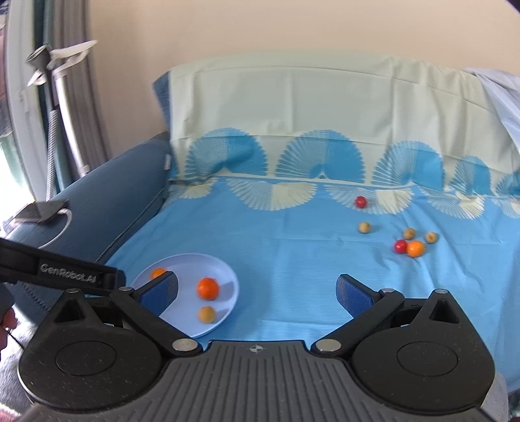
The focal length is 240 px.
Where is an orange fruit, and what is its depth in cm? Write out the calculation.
Position in the image: (208, 289)
Opposite edges: (208, 277), (208, 300)
Apparent size = 300 - 277 = 23 px
True size ~ 3.8 cm
Distance from the camera = focal length * true size / apparent size = 240 * 3.8 / 23 = 39.7 cm
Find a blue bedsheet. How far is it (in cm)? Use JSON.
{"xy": [288, 257], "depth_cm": 47.0}
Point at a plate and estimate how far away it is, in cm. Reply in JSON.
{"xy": [190, 267], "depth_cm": 44.4}
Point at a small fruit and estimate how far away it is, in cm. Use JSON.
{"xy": [416, 248], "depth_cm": 41.8}
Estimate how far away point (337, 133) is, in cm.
65.4
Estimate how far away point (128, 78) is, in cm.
80.4
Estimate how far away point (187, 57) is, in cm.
72.9
